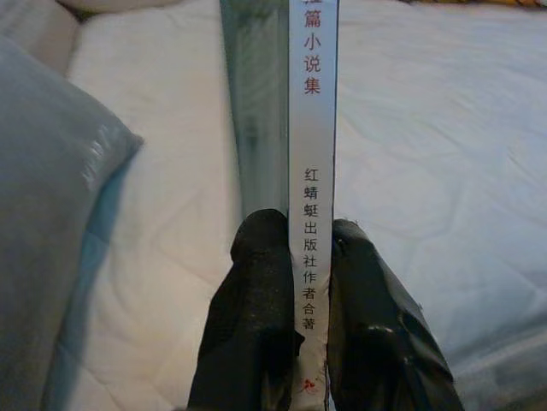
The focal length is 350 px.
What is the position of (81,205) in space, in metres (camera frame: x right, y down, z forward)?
(-0.194, -0.002, 0.346)

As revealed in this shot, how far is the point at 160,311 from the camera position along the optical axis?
12.26 inches

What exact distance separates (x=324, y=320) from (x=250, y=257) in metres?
0.022

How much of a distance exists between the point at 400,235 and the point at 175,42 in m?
0.712

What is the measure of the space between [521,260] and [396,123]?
237mm

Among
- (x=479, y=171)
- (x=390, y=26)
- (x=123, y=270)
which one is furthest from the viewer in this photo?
(x=390, y=26)

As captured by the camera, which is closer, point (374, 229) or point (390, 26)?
point (374, 229)

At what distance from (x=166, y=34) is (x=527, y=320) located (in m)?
0.894

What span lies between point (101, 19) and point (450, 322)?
1118 mm

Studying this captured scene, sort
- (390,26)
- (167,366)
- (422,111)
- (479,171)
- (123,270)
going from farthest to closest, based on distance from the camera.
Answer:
(390,26) > (422,111) > (479,171) > (123,270) > (167,366)

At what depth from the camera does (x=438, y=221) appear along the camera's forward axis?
1.199ft

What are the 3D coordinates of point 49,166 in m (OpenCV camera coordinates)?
(-0.205, -0.036, 0.313)

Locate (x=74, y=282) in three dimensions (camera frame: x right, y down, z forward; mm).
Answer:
(-192, 72, 332)

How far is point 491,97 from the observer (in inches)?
20.60

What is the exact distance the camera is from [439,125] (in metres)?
0.481

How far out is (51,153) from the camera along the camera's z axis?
320 millimetres

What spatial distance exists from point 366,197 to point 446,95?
269 mm

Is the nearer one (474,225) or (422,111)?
(474,225)

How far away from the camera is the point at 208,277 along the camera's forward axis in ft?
1.084

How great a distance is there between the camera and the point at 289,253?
0.075 metres

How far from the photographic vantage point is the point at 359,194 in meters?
0.397

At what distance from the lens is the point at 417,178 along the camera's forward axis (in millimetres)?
410

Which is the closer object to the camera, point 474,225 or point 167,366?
point 167,366
